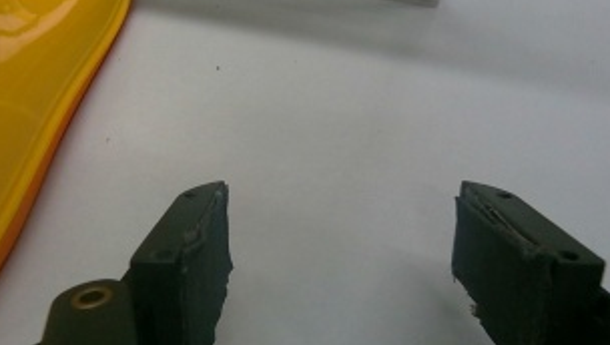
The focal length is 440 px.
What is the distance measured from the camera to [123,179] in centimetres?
14.2

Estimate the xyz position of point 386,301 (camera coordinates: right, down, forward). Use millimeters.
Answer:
(22, 35, 115)

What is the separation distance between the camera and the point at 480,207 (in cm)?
8.6

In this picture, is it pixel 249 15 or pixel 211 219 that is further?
pixel 249 15

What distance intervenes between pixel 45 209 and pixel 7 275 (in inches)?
0.88

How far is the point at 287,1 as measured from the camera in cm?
19.5

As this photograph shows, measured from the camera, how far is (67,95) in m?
0.157

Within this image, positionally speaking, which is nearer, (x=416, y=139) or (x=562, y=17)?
(x=416, y=139)

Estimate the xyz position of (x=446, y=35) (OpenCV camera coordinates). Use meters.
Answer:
(0.057, -0.056, 0.178)

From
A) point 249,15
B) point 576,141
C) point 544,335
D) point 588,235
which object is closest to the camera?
point 544,335

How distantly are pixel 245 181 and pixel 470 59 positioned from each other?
3.92 inches

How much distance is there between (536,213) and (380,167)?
0.064m

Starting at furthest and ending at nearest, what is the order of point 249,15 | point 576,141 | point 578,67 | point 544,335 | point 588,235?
1. point 249,15
2. point 578,67
3. point 576,141
4. point 588,235
5. point 544,335

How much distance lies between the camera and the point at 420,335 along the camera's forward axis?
110 millimetres

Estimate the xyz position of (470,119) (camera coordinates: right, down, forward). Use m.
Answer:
(0.057, -0.018, 0.152)

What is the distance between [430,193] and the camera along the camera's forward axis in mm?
135

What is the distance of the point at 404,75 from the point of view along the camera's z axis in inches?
6.53

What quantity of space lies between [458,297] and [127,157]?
113mm

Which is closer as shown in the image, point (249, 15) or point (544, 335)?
point (544, 335)

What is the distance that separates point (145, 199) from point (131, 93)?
0.050m

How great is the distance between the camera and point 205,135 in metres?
0.151

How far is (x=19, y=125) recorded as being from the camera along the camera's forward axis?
0.153m

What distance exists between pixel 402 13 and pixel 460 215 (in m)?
0.123
